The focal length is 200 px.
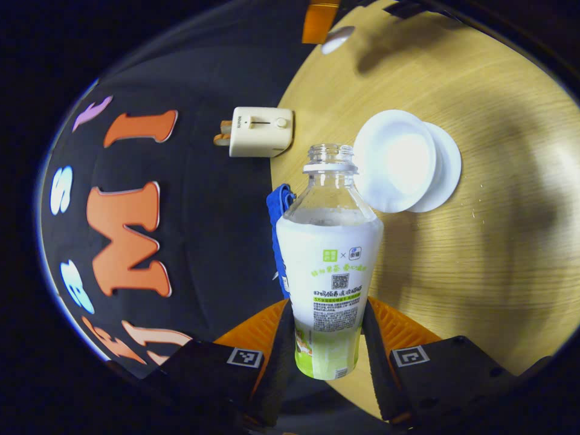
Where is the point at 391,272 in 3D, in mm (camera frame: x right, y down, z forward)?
(115, 73, 194)

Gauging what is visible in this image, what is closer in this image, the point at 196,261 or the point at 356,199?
the point at 356,199

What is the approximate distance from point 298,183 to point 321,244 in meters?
0.359

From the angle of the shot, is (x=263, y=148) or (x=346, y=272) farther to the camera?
(x=263, y=148)

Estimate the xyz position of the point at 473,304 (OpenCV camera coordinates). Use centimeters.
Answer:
(15.5, 8.8, 9.3)

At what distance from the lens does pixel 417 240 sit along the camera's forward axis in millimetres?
160

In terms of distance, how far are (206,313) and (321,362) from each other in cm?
49.5

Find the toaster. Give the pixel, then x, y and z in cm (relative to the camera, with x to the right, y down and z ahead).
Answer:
(261, 132), at (-7.3, -22.2, 40.9)

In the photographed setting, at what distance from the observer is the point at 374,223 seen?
0.087 m

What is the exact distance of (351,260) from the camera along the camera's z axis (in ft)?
0.275

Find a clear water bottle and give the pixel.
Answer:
[330, 254]

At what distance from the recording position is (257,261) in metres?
0.560

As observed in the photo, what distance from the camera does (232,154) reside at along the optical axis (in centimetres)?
51.6

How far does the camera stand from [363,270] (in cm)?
8.8

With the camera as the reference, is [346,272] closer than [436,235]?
Yes

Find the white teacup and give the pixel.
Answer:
(394, 161)

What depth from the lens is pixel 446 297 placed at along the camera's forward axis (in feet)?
0.402

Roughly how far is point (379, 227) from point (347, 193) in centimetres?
2.5

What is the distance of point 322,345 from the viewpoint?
9.8 centimetres

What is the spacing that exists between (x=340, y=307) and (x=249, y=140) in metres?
0.430
